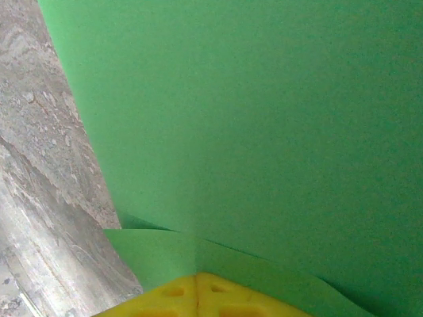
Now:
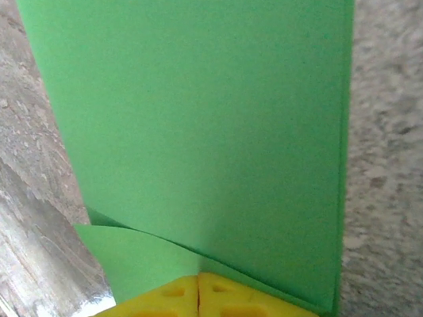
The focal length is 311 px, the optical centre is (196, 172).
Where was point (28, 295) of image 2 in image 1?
[60, 305]
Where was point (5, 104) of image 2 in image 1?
[32, 98]
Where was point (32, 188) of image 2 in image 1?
[61, 191]
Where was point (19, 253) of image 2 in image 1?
[50, 263]
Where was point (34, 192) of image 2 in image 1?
[64, 196]
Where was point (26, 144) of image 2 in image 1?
[54, 142]
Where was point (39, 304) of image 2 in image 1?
[71, 316]
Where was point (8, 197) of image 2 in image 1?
[38, 204]
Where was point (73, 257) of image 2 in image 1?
[107, 268]
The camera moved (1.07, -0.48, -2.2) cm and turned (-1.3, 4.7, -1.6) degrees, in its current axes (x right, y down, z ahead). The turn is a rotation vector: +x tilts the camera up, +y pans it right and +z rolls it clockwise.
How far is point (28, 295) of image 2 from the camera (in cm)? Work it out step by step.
In image 1: (60, 305)
Lens distortion: small
Without the rotation = (60, 305) rotated by (1.3, -4.7, 1.6) degrees = (26, 298)
Shift in y = 298 - 295 = 3 px, too small to triangulate
Estimated depth ~ 33.6 cm
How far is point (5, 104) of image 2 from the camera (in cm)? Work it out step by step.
In image 1: (32, 98)
Lens distortion: small
Without the rotation = (32, 98) rotated by (1.3, -4.7, 1.6) degrees = (-1, 82)
Shift in y = 82 - 104 = -22 px
Pixels from centre = 82 - 172 = -90 px
Depth = (focal length * move down - pixels from centre * move ahead) / shift = (311 * (-0.48) - (-90) * (-2.2)) / (-22) = (-149.28 - 198) / (-22) = -347.28 / (-22) = 15.8 cm
